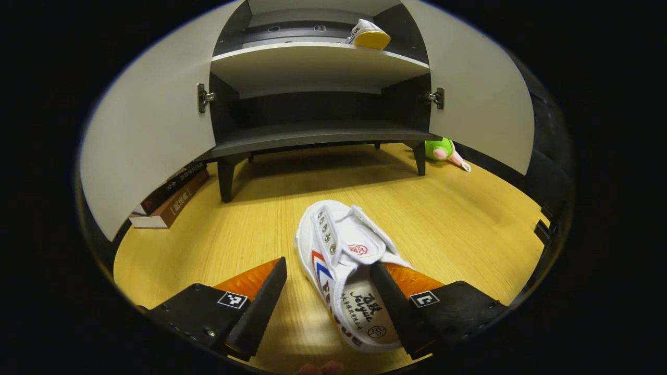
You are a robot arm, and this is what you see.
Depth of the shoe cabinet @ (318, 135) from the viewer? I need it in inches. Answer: About 9.0 in.
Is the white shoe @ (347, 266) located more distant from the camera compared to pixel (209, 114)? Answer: No.
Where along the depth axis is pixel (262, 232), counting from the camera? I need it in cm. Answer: About 20.9 cm.
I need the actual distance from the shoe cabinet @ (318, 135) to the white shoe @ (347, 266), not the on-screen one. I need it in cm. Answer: About 19.5 cm.
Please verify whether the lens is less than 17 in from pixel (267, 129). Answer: Yes.
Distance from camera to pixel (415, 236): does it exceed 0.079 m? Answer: Yes.
